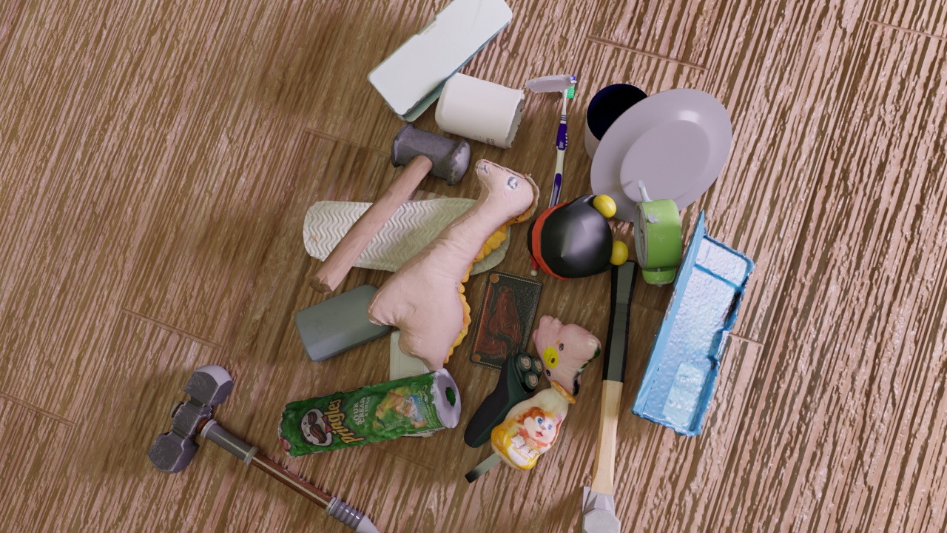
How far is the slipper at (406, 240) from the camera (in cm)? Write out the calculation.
Edges: (302, 229), (510, 236)
True size parallel to the image plane ≈ 27.0 cm
Apparent size = √((510 - 302)² + (236 - 229)²) = 208 px
Focal length ≈ 680 px
Depth = focal length · true size / apparent size = 680 · 27.0 / 208 = 88.3 cm
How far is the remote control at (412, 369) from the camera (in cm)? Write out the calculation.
Edges: (399, 331), (406, 436)
True size parallel to the image plane ≈ 13.6 cm
Apparent size = √((406 - 399)² + (436 - 331)²) = 105 px
Depth = focal length · true size / apparent size = 680 · 13.6 / 105 = 88.1 cm
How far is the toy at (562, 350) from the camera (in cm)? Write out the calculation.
Edges: (538, 322), (598, 355)
True size parallel to the image plane ≈ 8.4 cm
Apparent size = √((598 - 538)² + (355 - 322)²) = 68 px
Depth = focal length · true size / apparent size = 680 · 8.4 / 68 = 84.0 cm
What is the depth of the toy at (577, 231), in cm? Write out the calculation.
Edges: (527, 246), (627, 246)
True size parallel to the image plane ≈ 12.2 cm
Apparent size = 627 - 527 = 100 px
Depth = focal length · true size / apparent size = 680 · 12.2 / 100 = 83.0 cm
